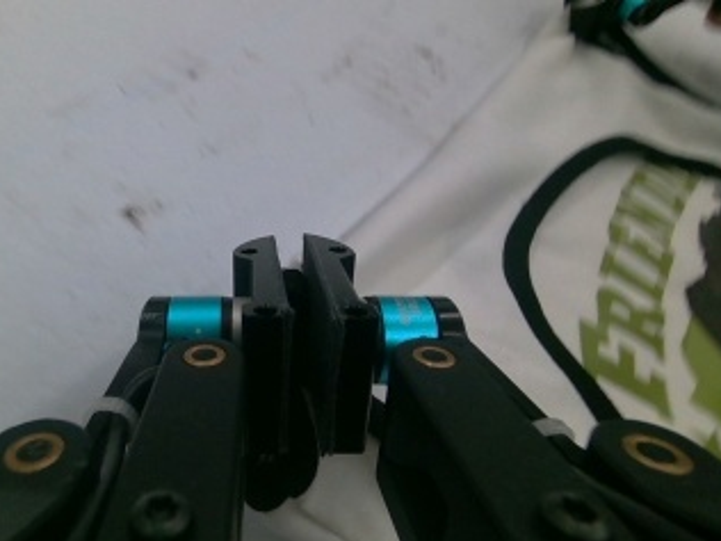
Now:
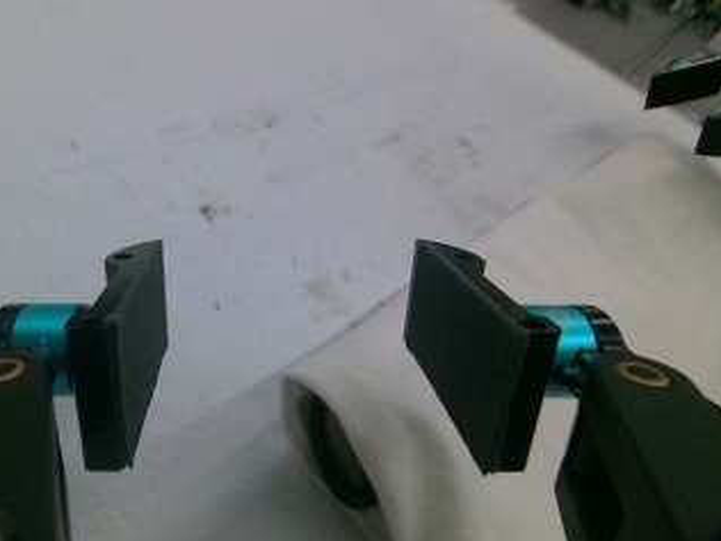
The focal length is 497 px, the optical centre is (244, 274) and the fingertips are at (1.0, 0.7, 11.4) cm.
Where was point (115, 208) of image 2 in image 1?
[7, 238]
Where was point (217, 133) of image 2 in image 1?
[129, 99]
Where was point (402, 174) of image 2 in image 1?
[363, 109]
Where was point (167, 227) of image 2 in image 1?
[83, 248]
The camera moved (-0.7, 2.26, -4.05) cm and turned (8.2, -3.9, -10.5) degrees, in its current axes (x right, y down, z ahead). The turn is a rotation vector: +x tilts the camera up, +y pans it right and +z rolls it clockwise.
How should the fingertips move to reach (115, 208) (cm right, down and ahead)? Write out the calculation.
Match in image 1: (7, 238)
Lens distortion: small
Corrected for the turn = (7, 238) rotated by (-8.2, 3.9, 10.5) degrees = (52, 271)
Parallax in x = 52 - 115 = -63 px
Pixels from centre = 52 - 244 = -192 px
Depth = (focal length * move right - pixels from centre * move ahead) / parallax = (497 * (-0.7) - (-192) * (-4.05)) / (-63) = (-347.9 - 777.6) / (-63) = -1125.5 / (-63) = 17.9 cm
Right of the camera = (x - centre x) * depth / focal length = (115 - 244) * 17.9 / 497 = -4.6 cm
Down from the camera = (y - centre y) * depth / focal length = (208 - 274) * 17.9 / 497 = -2.4 cm
Offset = (right, down, depth) - fingertips = (-4.6, -2.4, 17.9) - (1.0, 0.7, 11.4) = (-5.6, -3.1, 6.5) cm
If I closed now, would that point be between the fingertips? no
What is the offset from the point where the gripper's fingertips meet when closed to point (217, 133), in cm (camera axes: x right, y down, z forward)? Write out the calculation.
Match in image 1: (129, 99)
Lens distortion: small
Corrected for the turn = (129, 99) rotated by (-8.2, 3.9, 10.5) degrees = (194, 163)
Parallax in y = 163 - 133 = 30 px
Pixels from centre = 163 - 274 = -111 px
Depth = (focal length * move down - pixels from centre * move ahead) / parallax = (497 * 2.26 - (-111) * (-4.05)) / 30 = (1123.22 - 449.55) / 30 = 673.67 / 30 = 22.5 cm
Right of the camera = (x - centre x) * depth / focal length = (217 - 244) * 22.5 / 497 = -1.2 cm
Down from the camera = (y - centre y) * depth / focal length = (133 - 274) * 22.5 / 497 = -6.4 cm
Offset = (right, down, depth) - fingertips = (-1.2, -6.4, 22.5) - (1.0, 0.7, 11.4) = (-2.2, -7.1, 11.1) cm
If I closed now, would that point be between the fingertips? no
